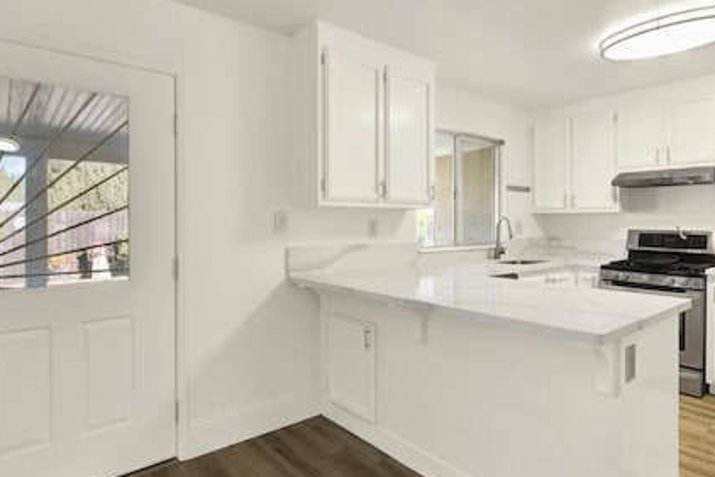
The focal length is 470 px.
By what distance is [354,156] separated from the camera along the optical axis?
2.80 meters

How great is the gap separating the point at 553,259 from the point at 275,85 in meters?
2.70

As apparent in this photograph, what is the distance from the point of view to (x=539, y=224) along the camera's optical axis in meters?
4.60

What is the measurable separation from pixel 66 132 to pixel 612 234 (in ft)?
13.4

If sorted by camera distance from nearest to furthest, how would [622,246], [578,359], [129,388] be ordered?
[578,359]
[129,388]
[622,246]

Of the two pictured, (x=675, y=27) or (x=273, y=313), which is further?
(x=273, y=313)

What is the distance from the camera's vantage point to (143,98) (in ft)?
8.15

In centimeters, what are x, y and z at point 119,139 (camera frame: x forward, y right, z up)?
(245, -111, 48)

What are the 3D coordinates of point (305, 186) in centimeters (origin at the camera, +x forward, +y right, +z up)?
(279, -27, 30)

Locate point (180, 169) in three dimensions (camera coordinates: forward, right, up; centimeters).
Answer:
(258, -88, 36)

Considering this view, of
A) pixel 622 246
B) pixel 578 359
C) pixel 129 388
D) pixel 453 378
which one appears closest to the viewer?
pixel 578 359

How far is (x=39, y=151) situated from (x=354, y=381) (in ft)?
6.15

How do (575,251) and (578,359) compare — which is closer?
(578,359)

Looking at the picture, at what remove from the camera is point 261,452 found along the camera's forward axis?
266 centimetres

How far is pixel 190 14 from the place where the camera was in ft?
8.51

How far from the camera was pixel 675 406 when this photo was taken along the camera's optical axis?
1.78 metres

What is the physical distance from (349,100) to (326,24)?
429 mm

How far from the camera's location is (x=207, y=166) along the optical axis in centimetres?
266

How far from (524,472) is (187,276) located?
1.86 meters

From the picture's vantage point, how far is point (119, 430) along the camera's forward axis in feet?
8.14

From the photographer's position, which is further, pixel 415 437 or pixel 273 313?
pixel 273 313

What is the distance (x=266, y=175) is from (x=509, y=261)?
7.57ft

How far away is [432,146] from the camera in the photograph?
10.3 feet
